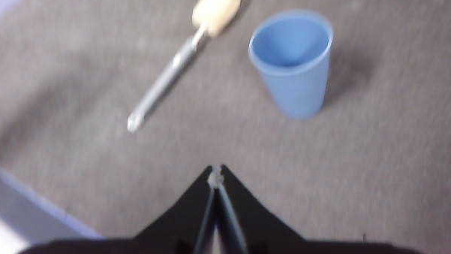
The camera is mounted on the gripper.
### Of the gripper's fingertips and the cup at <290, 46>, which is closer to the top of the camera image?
the cup at <290, 46>

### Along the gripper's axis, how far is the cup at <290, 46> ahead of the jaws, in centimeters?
26.4 cm

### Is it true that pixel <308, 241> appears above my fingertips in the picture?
no

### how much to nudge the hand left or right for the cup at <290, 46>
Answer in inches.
right by 3.3 in

